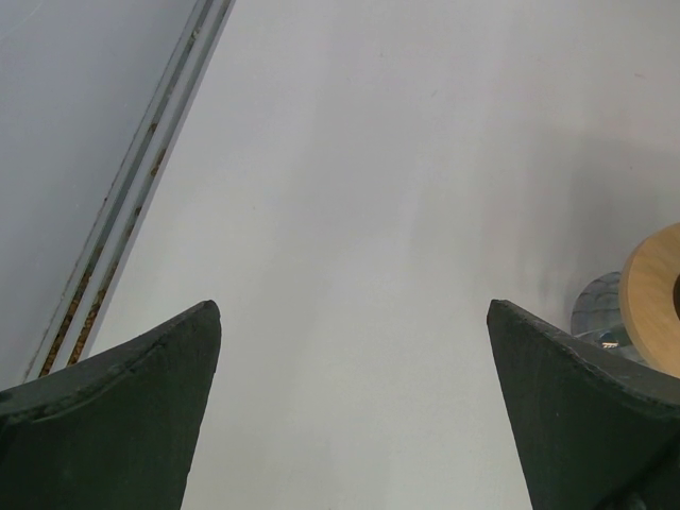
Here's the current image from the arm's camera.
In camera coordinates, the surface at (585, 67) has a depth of 18.6 in.
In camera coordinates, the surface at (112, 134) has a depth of 18.6 in.
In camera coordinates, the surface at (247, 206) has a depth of 17.1 in.
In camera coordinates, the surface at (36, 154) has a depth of 15.3 in.
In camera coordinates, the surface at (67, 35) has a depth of 15.4 in.
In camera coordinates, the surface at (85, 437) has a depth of 3.1 in.
